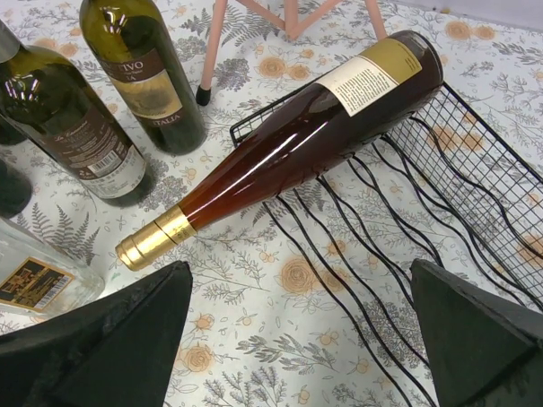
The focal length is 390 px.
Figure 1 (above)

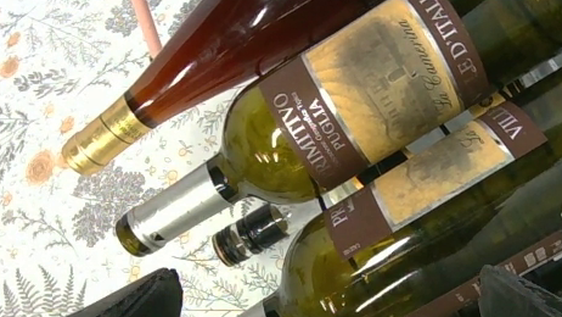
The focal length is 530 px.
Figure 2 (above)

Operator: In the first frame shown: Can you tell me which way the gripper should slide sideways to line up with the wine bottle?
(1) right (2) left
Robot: (2) left
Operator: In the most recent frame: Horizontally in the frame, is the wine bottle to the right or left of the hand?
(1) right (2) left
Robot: (1) right
